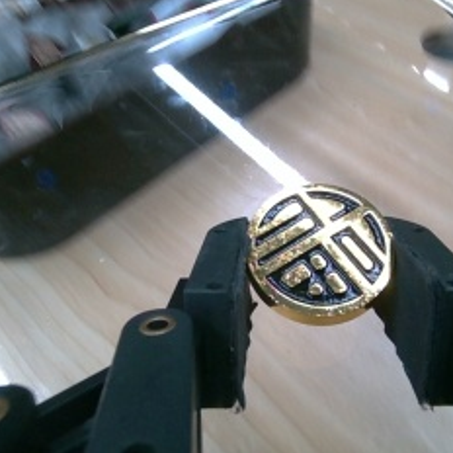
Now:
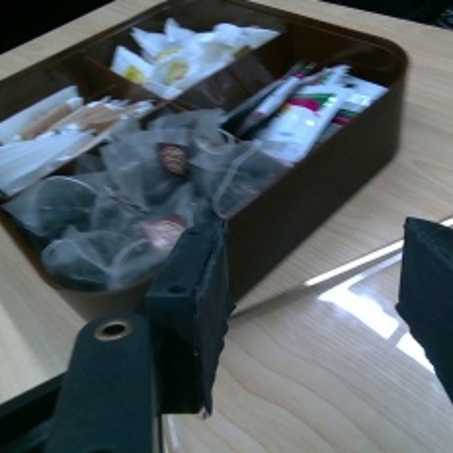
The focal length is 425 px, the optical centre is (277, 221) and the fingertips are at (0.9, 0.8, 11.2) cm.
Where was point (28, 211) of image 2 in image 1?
out of view
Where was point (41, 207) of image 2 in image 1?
out of view
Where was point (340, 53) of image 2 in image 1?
out of view
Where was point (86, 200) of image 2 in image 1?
out of view
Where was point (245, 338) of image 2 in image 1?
[113, 246]
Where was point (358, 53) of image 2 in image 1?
out of view
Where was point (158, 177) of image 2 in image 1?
[26, 70]
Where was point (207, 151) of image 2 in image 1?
[86, 48]
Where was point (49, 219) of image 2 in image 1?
out of view
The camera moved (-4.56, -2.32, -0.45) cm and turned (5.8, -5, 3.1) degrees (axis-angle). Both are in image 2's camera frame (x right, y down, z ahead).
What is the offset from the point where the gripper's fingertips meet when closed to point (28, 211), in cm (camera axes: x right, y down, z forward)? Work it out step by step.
Match in image 1: out of view, so can't triangulate
Estimated depth: about 23.0 cm
Right of the camera = (x - centre x) * depth / focal length = (28 - 277) * 23.0 / 425 = -13.5 cm
Down from the camera = (y - centre y) * depth / focal length = (211 - 221) * 23.0 / 425 = -0.5 cm
From the fingertips = (right, down, depth) - fingertips = (-13.5, -0.5, 23.0) - (0.9, 0.8, 11.2) = (-14.4, -1.3, 11.8) cm
Between the fingers? no
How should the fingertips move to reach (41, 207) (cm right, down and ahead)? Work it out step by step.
Match in image 1: out of view, so can't triangulate
Estimated depth: about 23.4 cm
Right of the camera = (x - centre x) * depth / focal length = (41 - 277) * 23.4 / 425 = -13.0 cm
Down from the camera = (y - centre y) * depth / focal length = (207 - 221) * 23.4 / 425 = -0.8 cm
From the fingertips = (right, down, depth) - fingertips = (-13.0, -0.8, 23.4) - (0.9, 0.8, 11.2) = (-13.9, -1.6, 12.2) cm
Between the fingers? no
